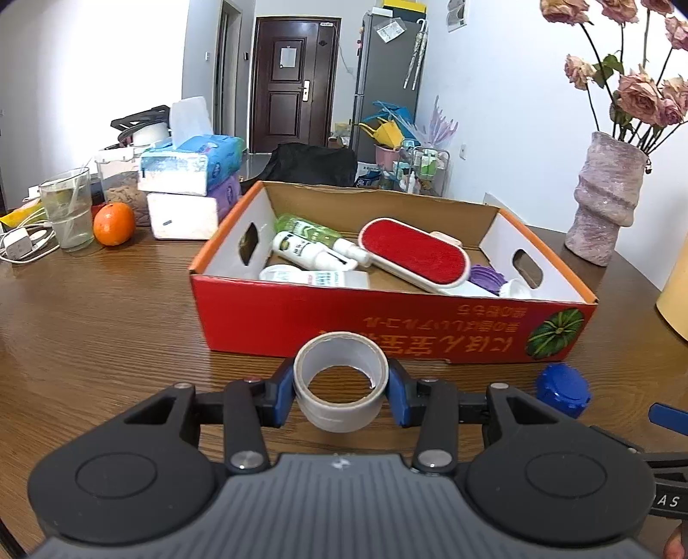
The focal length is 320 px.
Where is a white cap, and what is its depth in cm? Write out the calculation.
Pixel: (345, 247)
Edge pixels: (335, 242), (371, 261)
Span in the image = sqrt((371 - 335)**2 + (261 - 242)**2) = 41 px
True span ~ 4.5 cm
Depth = focal length * true span / span in the image = 320 * 4.5 / 41 = 35.1 cm
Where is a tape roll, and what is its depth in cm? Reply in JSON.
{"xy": [333, 348], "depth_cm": 15.5}
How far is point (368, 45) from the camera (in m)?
2.24
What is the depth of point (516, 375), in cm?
23.9
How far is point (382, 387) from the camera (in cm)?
12.9
